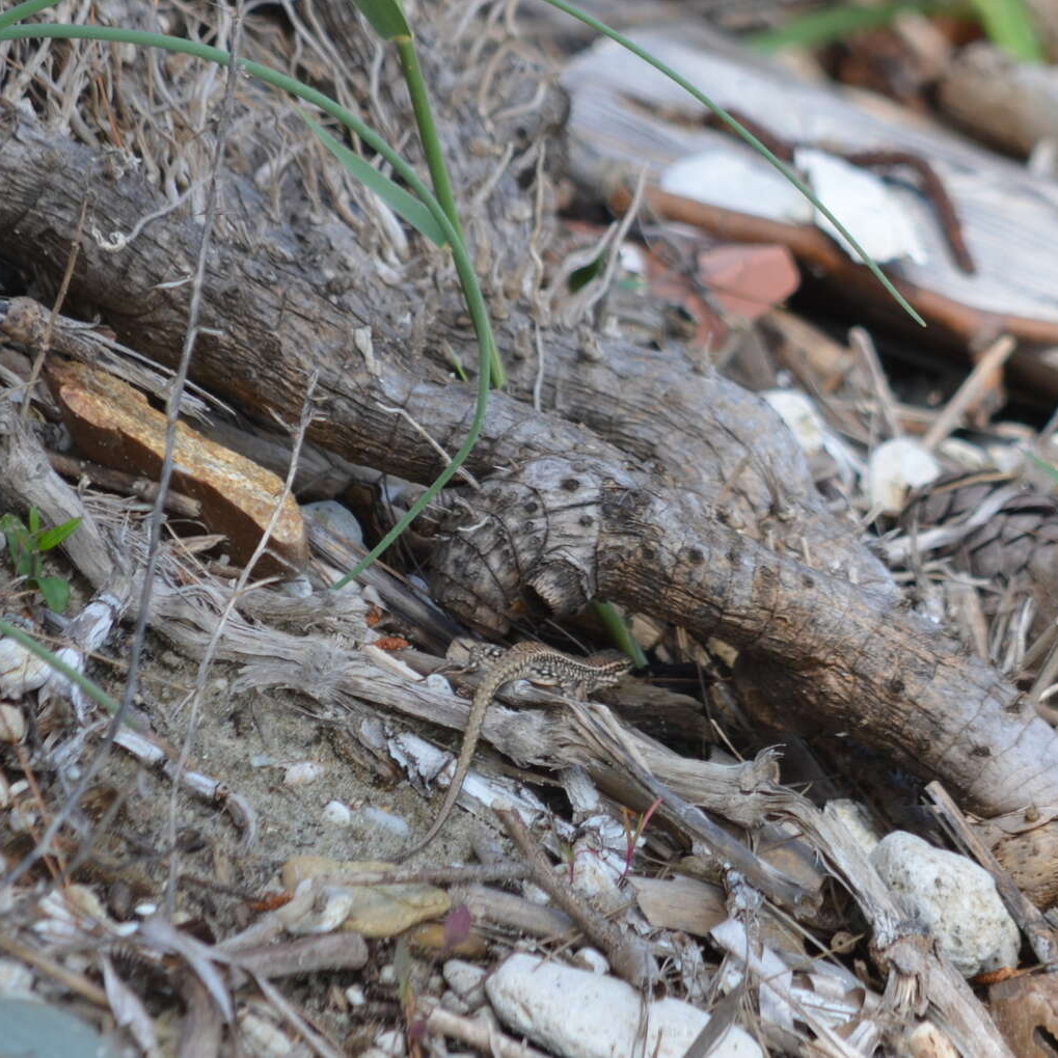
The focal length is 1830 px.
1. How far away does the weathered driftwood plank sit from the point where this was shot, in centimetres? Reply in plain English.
It's about 63.1 centimetres away.
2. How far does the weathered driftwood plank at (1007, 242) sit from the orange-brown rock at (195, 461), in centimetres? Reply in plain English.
The distance is about 32.0 centimetres.
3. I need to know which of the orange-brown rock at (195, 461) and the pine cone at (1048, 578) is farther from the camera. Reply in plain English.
The pine cone is the more distant one.
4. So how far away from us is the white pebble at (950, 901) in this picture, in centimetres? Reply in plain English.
Roughly 39.1 centimetres.
